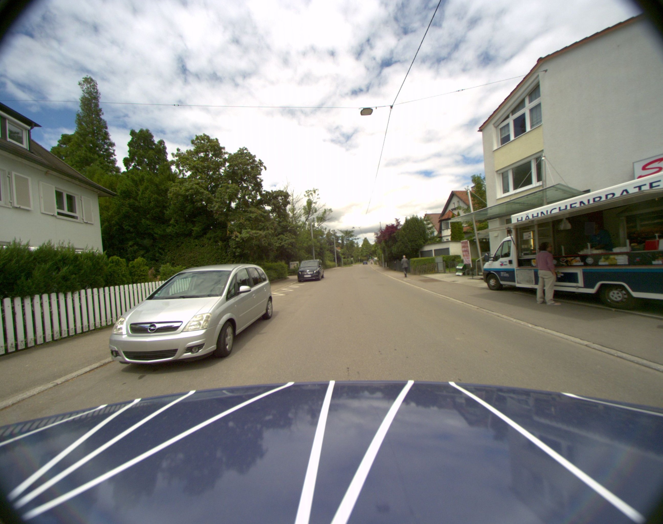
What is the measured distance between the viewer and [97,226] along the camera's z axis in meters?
13.6

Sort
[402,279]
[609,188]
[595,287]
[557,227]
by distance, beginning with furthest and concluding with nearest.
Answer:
1. [402,279]
2. [609,188]
3. [557,227]
4. [595,287]

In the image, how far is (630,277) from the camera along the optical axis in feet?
15.9

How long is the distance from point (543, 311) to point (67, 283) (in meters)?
11.8

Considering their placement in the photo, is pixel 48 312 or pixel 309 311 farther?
pixel 309 311

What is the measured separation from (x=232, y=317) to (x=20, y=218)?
12.6 metres

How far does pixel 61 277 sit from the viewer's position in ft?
16.7

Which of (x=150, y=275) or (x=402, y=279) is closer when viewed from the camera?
(x=150, y=275)

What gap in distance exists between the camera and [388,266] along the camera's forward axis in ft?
130

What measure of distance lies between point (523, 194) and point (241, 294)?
554 inches

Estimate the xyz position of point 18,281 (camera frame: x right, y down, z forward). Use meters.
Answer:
(-6.17, 0.34, 4.58)

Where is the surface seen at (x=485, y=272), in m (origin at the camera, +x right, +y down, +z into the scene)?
(6.25, 0.32, 9.50)

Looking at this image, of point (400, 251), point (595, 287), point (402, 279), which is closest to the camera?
point (595, 287)

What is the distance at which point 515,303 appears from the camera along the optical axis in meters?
7.43

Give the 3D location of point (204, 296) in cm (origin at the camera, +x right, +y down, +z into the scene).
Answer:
(-299, 74, 543)

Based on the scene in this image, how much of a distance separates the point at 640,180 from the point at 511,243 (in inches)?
180

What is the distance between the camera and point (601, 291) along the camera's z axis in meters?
5.62

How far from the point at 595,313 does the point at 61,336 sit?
40.4 feet

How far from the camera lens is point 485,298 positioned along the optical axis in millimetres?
8465

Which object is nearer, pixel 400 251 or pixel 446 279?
pixel 446 279

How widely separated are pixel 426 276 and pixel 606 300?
12.9 m

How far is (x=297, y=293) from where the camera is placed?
42.2 ft

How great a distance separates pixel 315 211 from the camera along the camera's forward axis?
40100 mm
